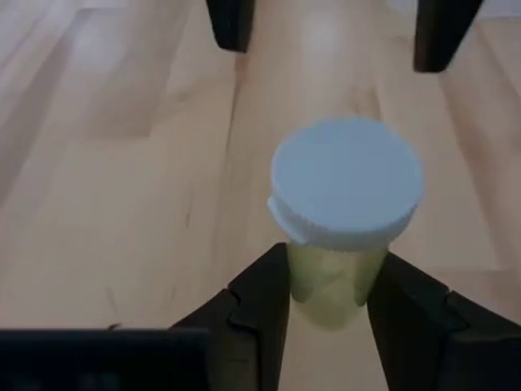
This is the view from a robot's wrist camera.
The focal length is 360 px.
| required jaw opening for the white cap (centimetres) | 2.3 |
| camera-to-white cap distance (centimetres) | 5.7 |
